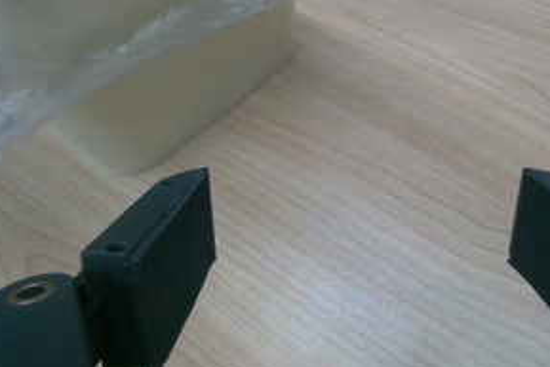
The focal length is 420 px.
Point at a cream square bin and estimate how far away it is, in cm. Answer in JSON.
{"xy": [145, 113], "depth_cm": 18.5}
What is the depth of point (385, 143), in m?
0.210
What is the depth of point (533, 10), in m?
0.268
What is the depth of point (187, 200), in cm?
8.5
